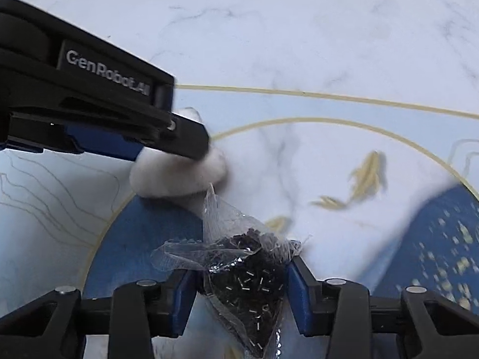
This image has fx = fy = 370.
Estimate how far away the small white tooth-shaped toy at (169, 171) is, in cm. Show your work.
Physical span ≈ 5.4 cm
Edges: (130, 174), (227, 168)
Span in pixels = √((227 - 130)² + (174 - 168)²) = 97 px
Distance from the camera = focal length × physical span / span in pixels = 370 × 5.4 / 97 = 20.6 cm
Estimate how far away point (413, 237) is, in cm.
17.7
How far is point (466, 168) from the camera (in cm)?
19.1
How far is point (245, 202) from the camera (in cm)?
20.4
